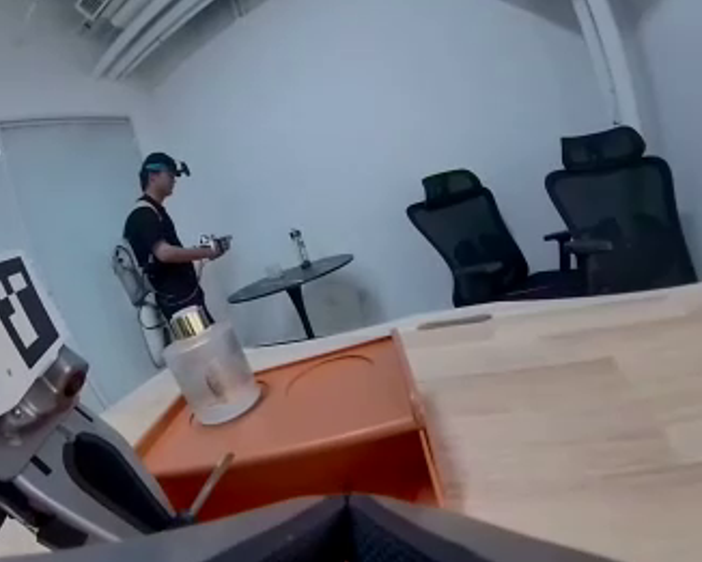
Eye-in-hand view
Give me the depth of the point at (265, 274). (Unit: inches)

95.5 inches

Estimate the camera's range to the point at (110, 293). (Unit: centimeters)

191.7 centimeters

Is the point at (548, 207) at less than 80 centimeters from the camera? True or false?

false

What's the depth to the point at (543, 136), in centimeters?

161.7 centimeters

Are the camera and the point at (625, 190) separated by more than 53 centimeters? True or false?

true

